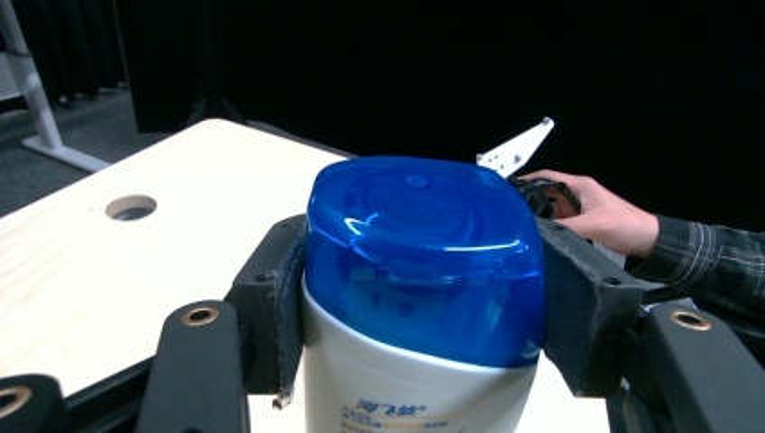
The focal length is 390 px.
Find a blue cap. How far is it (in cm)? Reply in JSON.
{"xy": [423, 260], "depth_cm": 7.0}
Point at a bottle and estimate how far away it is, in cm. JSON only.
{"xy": [423, 284], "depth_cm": 7.1}
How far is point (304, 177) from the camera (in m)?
0.54
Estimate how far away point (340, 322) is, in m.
0.07
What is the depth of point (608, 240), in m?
0.40
